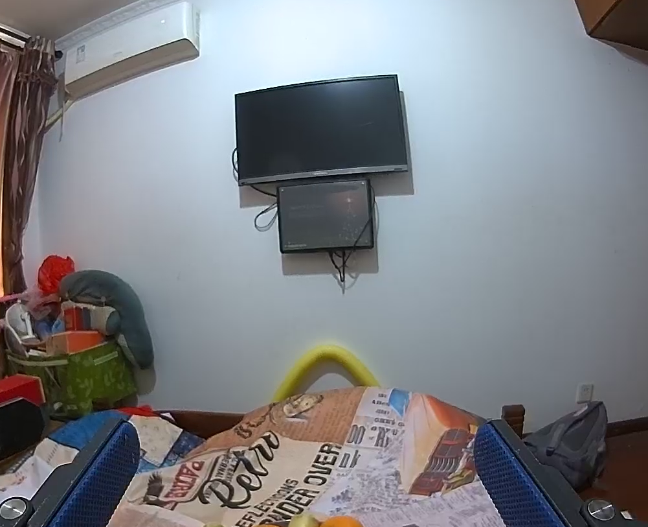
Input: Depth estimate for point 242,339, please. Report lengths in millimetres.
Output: around 1797 millimetres
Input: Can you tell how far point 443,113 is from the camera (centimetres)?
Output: around 164.2 centimetres
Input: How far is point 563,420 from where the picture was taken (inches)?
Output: around 54.6 inches
